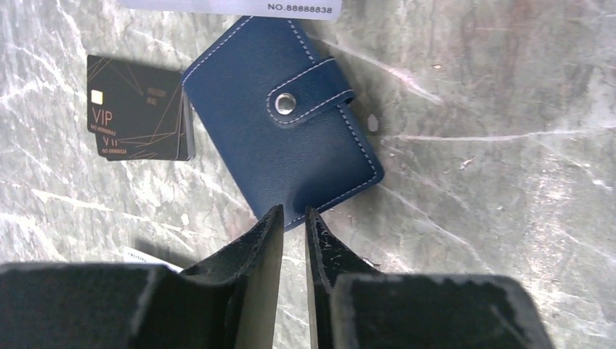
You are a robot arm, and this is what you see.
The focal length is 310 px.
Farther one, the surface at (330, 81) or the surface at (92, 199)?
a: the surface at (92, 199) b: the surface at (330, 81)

a

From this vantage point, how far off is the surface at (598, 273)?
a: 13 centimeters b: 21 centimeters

a

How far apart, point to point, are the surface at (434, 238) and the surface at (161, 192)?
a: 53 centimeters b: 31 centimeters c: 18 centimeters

c

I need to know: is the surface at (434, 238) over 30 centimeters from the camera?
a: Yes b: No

b

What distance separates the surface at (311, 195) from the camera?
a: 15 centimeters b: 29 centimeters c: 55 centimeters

a

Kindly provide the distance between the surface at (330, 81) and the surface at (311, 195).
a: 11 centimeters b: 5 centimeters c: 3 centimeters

b

